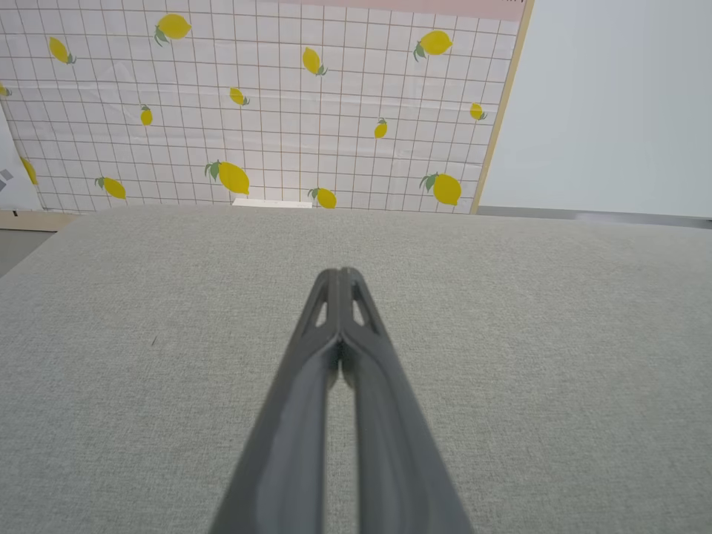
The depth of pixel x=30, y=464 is 0.194 m.
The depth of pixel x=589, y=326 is 0.328 m.
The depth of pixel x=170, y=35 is 0.745 m.
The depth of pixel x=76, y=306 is 0.299 m.
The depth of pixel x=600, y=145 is 1.131 m.
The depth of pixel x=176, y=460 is 0.208 m.
